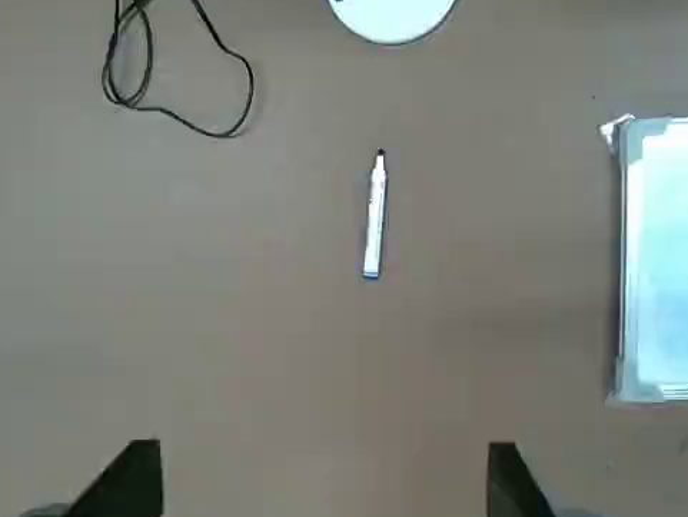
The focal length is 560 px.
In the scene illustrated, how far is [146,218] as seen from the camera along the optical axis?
61.8 centimetres

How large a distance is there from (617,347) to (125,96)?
0.598 m

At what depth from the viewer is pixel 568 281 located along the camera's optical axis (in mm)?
589

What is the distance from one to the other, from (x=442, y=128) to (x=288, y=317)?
263 mm

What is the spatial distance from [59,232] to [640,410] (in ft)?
2.213

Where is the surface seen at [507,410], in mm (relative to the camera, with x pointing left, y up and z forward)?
(-181, -169, 607)

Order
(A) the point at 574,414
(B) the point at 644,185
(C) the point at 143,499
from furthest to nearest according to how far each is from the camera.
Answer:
(A) the point at 574,414 → (B) the point at 644,185 → (C) the point at 143,499

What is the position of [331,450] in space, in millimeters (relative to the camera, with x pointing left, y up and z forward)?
(15, -218, 627)

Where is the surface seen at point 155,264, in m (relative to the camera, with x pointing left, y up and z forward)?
(0.210, -0.007, 0.622)

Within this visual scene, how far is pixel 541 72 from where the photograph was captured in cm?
57.0

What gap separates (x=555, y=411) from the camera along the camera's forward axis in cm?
60.3

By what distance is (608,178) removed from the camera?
575mm

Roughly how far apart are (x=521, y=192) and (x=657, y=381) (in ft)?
0.824

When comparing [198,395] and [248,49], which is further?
[198,395]

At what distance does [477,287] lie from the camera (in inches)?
23.50

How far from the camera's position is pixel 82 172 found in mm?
618

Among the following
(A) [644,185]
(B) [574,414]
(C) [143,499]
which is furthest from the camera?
(B) [574,414]

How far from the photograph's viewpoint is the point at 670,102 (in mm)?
562

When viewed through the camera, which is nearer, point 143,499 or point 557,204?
point 143,499

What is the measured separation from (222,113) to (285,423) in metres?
0.349

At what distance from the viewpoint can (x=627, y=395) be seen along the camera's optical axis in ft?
1.915

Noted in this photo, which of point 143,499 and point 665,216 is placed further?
point 665,216

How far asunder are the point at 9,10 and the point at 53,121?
4.87 inches
